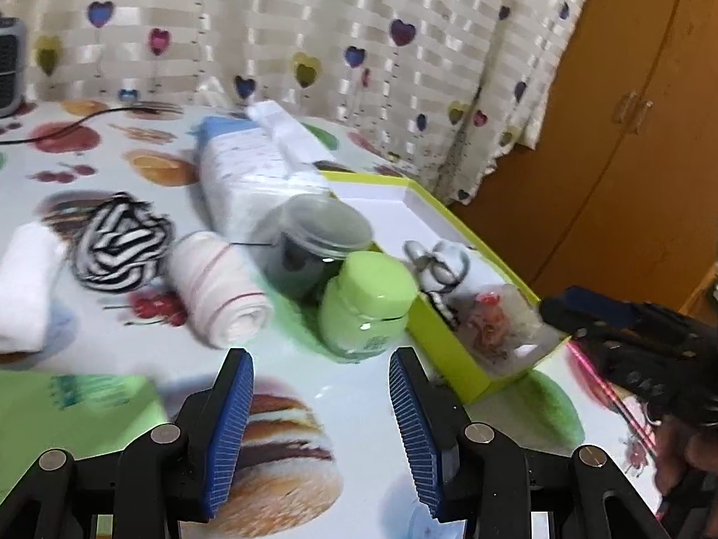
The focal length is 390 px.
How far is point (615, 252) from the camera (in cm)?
80.6
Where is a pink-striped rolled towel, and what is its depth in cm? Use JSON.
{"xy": [218, 299], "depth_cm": 21.5}
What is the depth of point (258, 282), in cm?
29.7
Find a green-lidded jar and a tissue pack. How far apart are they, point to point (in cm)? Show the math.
Green-lidded jar: pixel (367, 302), depth ~ 23.4 cm
Tissue pack: pixel (250, 171), depth ~ 29.4 cm
Offset across the image ~ 12.4 cm
Depth offset = 29.4 - 23.4 = 6.0 cm
Distance = sqrt(offset across the image**2 + depth offset**2) = sqrt(12.4**2 + 6.0**2) = 13.8 cm
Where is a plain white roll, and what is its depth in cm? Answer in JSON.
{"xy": [14, 292], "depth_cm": 17.9}
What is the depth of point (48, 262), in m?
0.210
